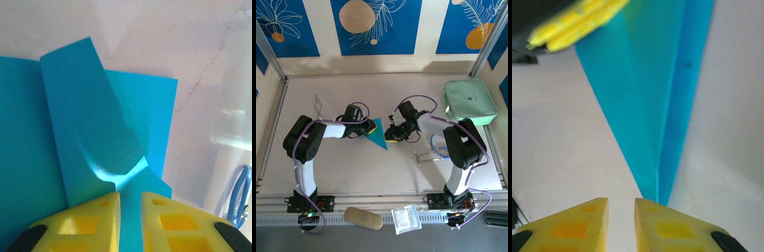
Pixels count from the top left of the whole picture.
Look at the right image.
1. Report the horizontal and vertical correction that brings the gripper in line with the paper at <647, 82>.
Adjust 1.5 cm right and 4.2 cm up.
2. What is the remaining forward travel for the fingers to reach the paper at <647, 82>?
5.5 cm in the pointing direction.
